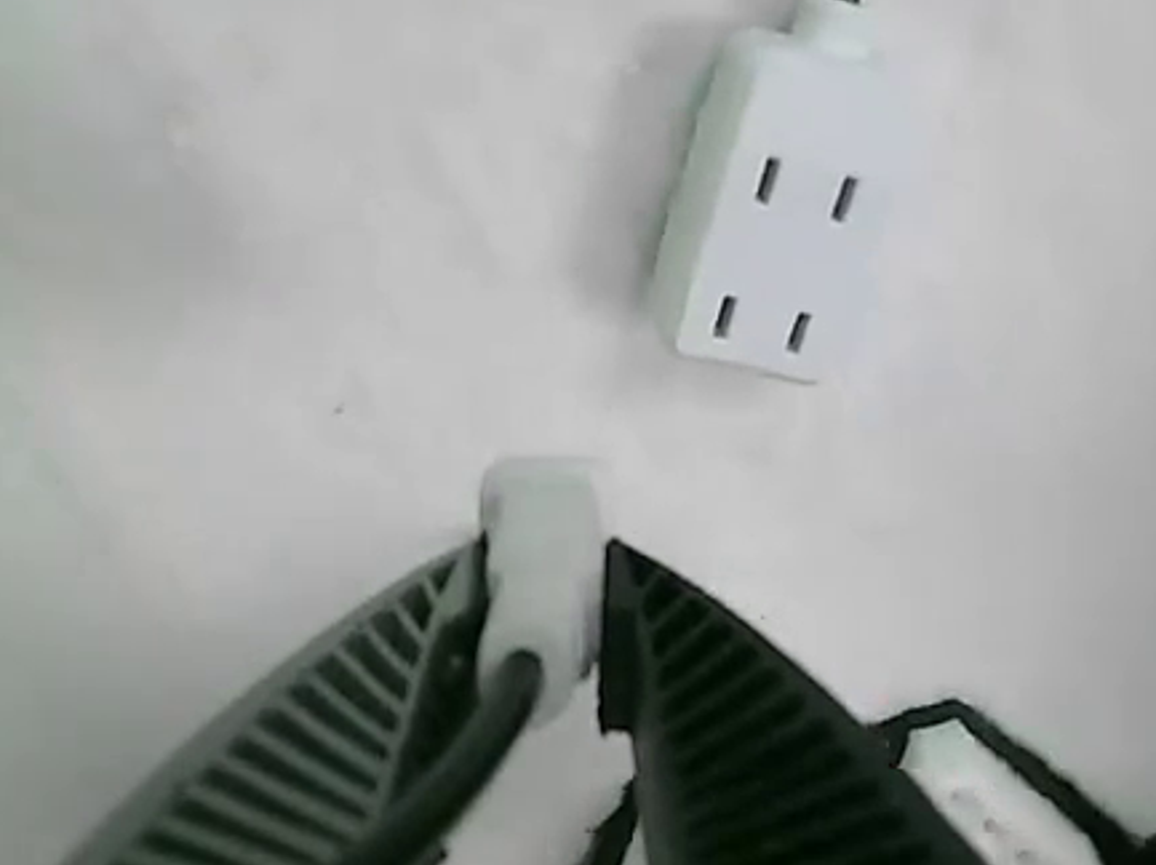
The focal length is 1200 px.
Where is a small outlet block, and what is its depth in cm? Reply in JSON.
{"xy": [780, 233], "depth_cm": 18.2}
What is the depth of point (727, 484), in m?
0.22
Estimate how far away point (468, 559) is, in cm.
12.8
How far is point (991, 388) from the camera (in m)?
0.21
